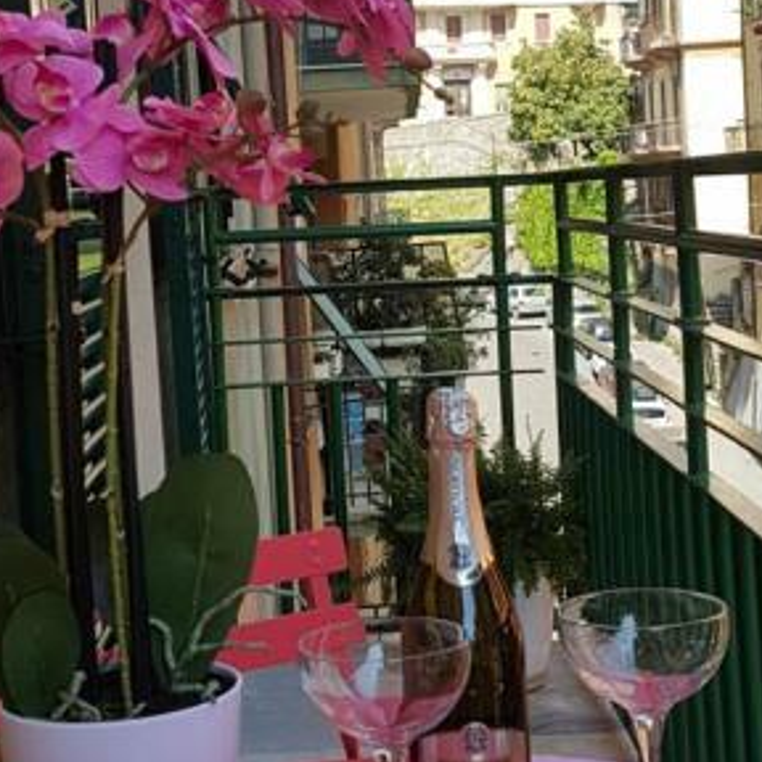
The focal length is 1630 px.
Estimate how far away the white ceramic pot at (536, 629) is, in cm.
343.8
